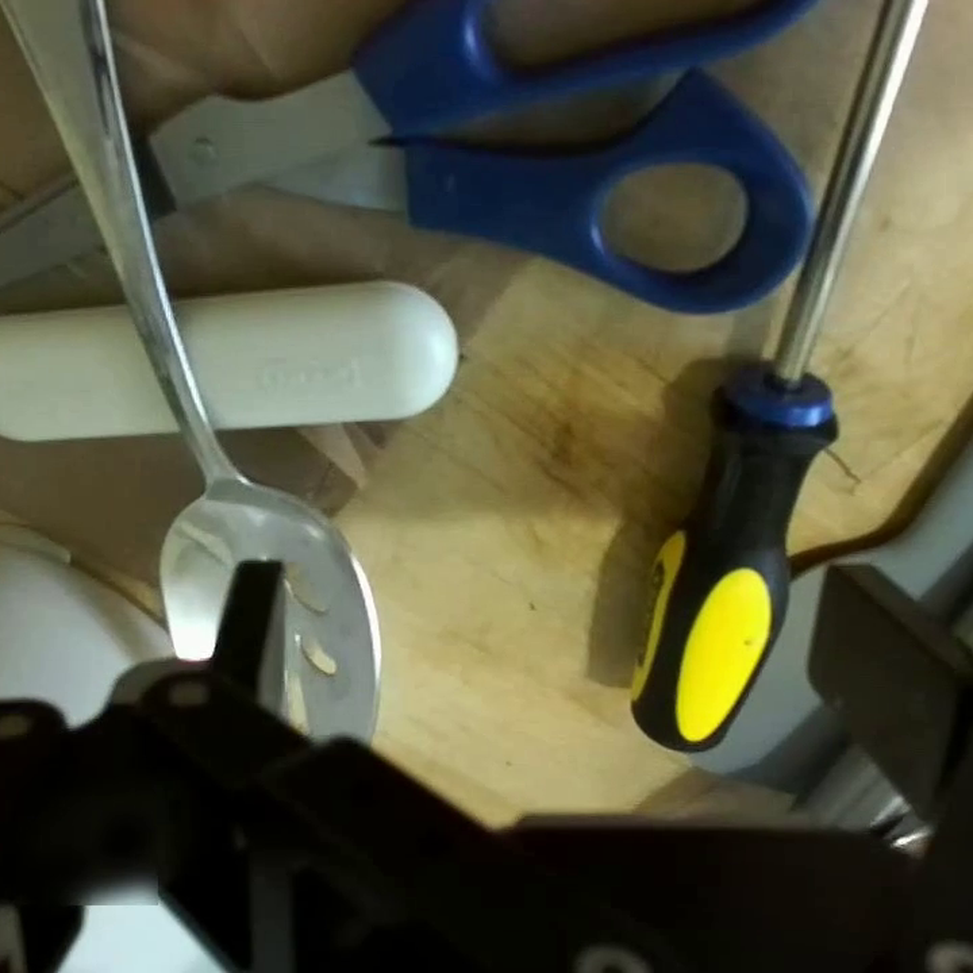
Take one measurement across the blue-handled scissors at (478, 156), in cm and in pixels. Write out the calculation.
Physical size ≈ 11.6 cm
Edges: (147, 156), (791, 156)
Size in the image = 791 − 147 = 644 px
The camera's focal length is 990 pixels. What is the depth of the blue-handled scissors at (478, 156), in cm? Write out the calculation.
Depth = focal length × physical size ÷ size in the image = 990 × 11.6 ÷ 644 = 17.8 cm
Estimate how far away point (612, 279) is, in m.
0.188
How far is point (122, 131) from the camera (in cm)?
18.4
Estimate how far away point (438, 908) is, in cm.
7.6
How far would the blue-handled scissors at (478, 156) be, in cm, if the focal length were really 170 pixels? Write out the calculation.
Depth = focal length × physical size ÷ size in the image = 170 × 11.6 ÷ 644 = 3.1 cm
